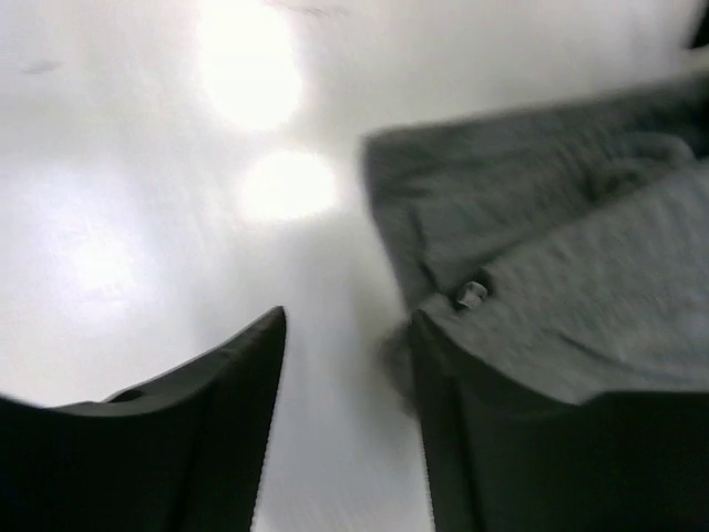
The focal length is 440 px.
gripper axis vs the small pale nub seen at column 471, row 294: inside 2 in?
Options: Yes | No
No
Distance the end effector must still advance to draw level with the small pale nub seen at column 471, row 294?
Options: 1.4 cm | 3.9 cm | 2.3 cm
3.9 cm
